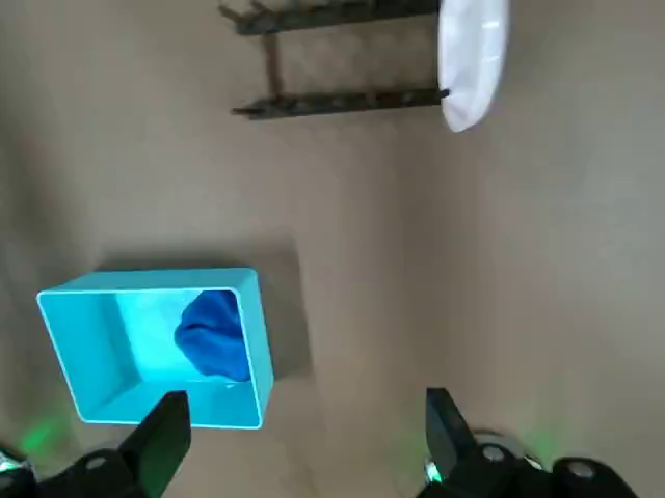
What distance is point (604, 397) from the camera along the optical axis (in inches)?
24.65

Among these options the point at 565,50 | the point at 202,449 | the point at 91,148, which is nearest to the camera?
the point at 565,50

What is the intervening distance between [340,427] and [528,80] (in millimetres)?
619

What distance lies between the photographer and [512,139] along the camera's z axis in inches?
20.62

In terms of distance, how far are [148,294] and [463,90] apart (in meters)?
0.577

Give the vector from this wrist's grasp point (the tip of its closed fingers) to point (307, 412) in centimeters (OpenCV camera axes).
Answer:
(-3.9, 23.4, 56.0)

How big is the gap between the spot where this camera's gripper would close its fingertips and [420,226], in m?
0.452

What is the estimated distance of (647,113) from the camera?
493 millimetres

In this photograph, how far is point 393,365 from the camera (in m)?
0.660

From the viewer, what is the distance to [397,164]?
1.818ft

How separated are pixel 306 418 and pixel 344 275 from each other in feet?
0.954

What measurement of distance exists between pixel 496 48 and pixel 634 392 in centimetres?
57.6

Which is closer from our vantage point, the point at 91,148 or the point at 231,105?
the point at 231,105

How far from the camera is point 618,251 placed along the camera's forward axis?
1.808 ft

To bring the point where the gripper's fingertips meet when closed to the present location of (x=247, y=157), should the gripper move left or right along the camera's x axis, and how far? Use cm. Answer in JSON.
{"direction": "left", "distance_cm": 11.6}

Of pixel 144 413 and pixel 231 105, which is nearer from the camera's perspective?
pixel 231 105

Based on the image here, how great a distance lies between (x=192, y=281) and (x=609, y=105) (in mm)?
598

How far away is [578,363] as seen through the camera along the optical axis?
614 mm

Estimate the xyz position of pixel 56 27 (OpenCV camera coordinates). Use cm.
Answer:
(-38.6, -31.1, 55.7)

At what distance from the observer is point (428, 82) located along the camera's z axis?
1.692ft

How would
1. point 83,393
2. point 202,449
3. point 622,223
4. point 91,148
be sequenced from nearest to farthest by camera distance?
point 622,223
point 91,148
point 83,393
point 202,449

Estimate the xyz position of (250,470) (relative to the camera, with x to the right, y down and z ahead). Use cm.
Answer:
(-16.2, 43.1, 78.2)

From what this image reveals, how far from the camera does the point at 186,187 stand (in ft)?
1.994

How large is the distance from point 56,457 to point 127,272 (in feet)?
1.691

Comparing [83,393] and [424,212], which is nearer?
[424,212]

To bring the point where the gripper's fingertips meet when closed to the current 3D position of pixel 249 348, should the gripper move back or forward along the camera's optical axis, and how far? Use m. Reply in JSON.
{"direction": "forward", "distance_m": 0.415}

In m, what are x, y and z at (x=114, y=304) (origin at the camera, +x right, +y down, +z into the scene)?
(-0.380, 0.094, 0.694)
